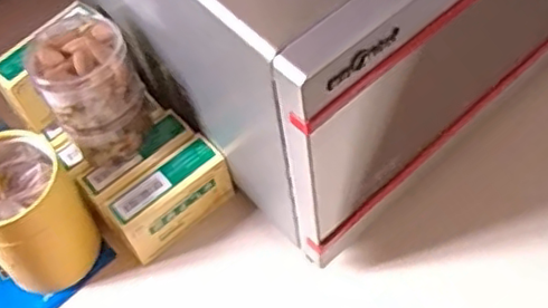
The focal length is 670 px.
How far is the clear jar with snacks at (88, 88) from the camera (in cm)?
57.0
